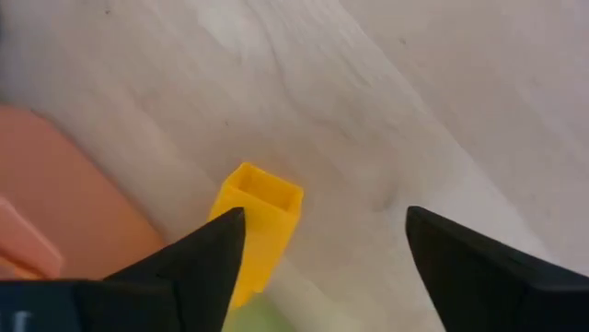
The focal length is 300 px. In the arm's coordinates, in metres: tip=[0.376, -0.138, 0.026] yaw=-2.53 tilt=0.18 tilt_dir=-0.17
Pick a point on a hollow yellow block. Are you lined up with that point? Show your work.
Hollow yellow block: pixel (259, 226)
Going straight down, the gripper lands at: (326, 194)
Offset right in the picture ≈ -0.023 m
Offset up in the picture ≈ -0.003 m
Picture right, in the arm's axes = (cos(yaw), sin(yaw)) = (cos(-2.53), sin(-2.53)) = (-0.819, -0.574)
Picture up, in the arm's axes = (-sin(yaw), cos(yaw)) = (0.574, -0.819)
Move = offset right × picture right + offset up × picture up = -0.023 × (-0.819, -0.574) + (-0.003) × (0.574, -0.819) = (0.017, 0.016) m
Target = tip + move = (0.376, -0.138) + (0.017, 0.016) = (0.393, -0.122) m
Distance to move = √(0.017² + 0.016²) = 0.023 m
Lined up (within 0.02 m)? 0.023 ≥ 0.02, so no
